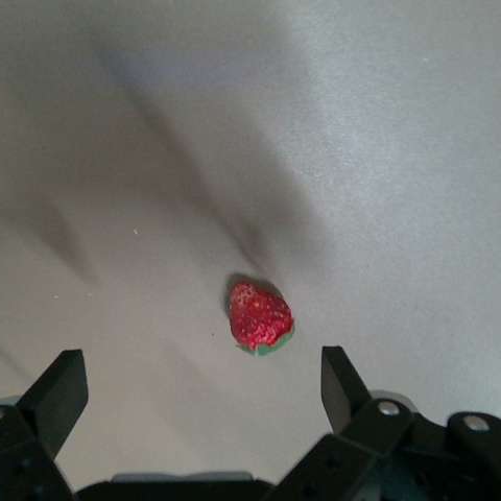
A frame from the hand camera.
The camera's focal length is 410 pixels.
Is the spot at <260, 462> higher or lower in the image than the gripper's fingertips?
Lower.

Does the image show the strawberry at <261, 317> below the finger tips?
No.

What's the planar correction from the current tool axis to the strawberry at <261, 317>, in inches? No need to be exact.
Right 1 in, then up 1 in.

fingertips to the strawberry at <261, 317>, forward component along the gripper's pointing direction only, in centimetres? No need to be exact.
3 cm.

